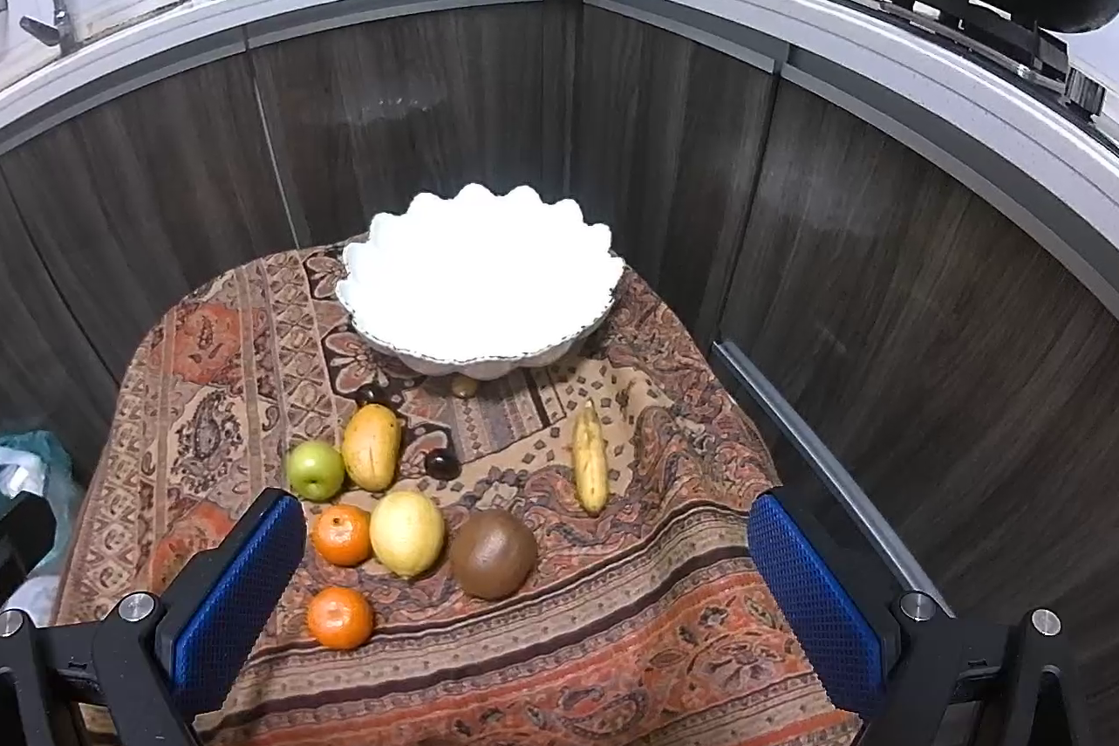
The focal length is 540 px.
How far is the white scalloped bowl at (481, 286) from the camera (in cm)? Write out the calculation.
Actual size ≈ 27.2 cm
Edges: (345, 277), (615, 287)
Apparent size = √((615 - 345)² + (287 - 277)²) = 270 px
Distance = focal length × actual size / apparent size = 540 × 27.2 / 270 = 54.4 cm
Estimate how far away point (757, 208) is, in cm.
48.9
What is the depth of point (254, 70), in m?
0.550
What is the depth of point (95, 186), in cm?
52.8
